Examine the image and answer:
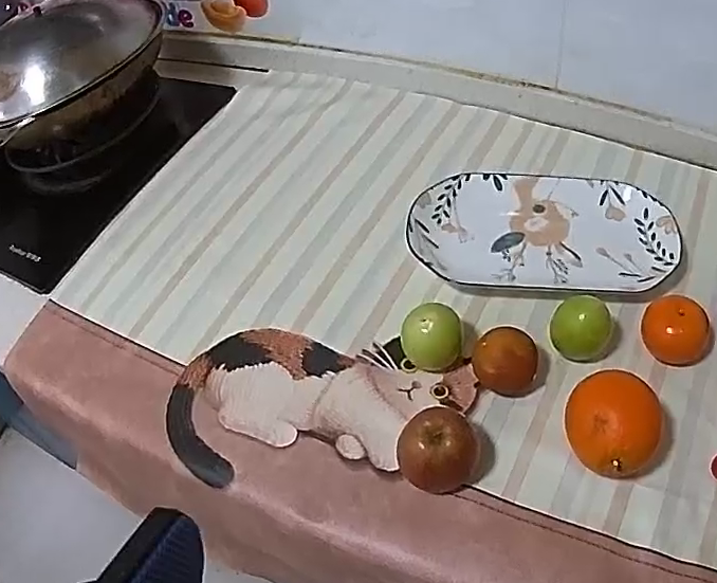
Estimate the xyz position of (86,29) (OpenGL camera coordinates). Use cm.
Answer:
(-35.9, 33.3, -73.5)

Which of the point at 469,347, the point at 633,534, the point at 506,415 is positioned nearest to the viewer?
the point at 633,534

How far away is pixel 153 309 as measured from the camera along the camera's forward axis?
657 mm

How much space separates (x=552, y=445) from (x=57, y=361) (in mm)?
497

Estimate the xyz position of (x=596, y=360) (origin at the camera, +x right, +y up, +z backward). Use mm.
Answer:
(211, -61, -548)

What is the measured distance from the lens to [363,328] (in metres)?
0.607

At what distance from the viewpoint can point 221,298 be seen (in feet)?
2.144

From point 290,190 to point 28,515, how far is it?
1.146 meters

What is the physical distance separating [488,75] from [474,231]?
0.804 feet

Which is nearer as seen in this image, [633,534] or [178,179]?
[633,534]

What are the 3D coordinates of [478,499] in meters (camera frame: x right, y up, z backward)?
(0.091, -0.163, -0.484)

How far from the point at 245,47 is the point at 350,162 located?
30.8cm

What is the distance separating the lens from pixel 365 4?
0.782 meters

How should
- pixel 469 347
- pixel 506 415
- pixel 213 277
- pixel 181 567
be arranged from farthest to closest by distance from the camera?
pixel 213 277 → pixel 469 347 → pixel 506 415 → pixel 181 567

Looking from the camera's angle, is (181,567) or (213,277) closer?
(181,567)

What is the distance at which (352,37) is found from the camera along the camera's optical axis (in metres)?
0.832

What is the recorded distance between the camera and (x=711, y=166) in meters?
0.689

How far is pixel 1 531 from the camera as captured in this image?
1.337 meters

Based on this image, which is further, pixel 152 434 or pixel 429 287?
pixel 429 287

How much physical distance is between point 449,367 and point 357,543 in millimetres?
176

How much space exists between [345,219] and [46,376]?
36.3 cm

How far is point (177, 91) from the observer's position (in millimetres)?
924

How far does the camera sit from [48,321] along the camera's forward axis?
2.197ft
